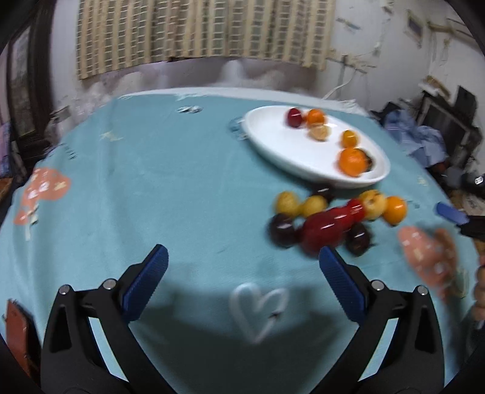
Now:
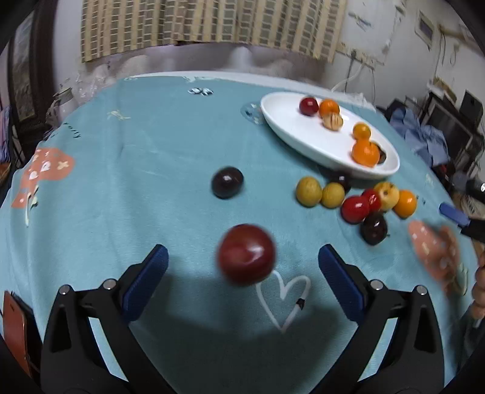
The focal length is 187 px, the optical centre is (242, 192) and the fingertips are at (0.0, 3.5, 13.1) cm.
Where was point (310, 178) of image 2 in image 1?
[288, 192]
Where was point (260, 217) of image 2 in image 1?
[238, 233]
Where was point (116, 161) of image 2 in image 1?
[108, 181]
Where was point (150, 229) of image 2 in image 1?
[136, 246]
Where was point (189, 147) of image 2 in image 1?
[175, 166]
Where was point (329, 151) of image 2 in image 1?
[311, 163]
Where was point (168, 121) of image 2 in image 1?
[157, 141]
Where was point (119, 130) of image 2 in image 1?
[112, 151]
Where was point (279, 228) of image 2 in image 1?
[257, 243]
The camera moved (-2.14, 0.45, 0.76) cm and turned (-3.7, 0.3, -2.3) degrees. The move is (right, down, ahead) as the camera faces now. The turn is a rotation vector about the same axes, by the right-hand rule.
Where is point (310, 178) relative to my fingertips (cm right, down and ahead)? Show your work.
Same point in image 1: (288, 192)
Lens distortion: too large to triangulate
Estimated depth ≈ 17.3 cm
Right of the camera ≈ 6.6 cm
Down from the camera ≈ -1.4 cm
From the fingertips = (right, down, depth) - fingertips = (6.6, -1.4, 17.3) - (0.0, 3.5, 13.1) = (6.6, -4.9, 4.2) cm
Between the fingers? no
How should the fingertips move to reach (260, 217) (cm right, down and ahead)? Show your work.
Same point in image 1: (238, 233)
Lens distortion: small
Without the rotation = (238, 233) rotated by (3.7, -0.3, 2.3) degrees = (236, 220)
Disparity in x = 236 - 260 = -24 px
Pixels from centre = 236 - 242 = -6 px
Depth = (focal length × move right - pixels from centre × move ahead) / disparity = (187 × (-2.14) - (-6) × 0.76) / (-24) = (-400.18 - (-4.56)) / (-24) = -395.62 / (-24) = 16.5 cm
Right of the camera = (x - centre x) × depth / focal length = (260 - 242) × 16.5 / 187 = 1.6 cm
Down from the camera = (y - centre y) × depth / focal length = (217 - 192) × 16.5 / 187 = 2.2 cm
From the fingertips = (right, down, depth) - fingertips = (1.6, 2.2, 16.5) - (0.0, 3.5, 13.1) = (1.6, -1.3, 3.4) cm
Between the fingers? no
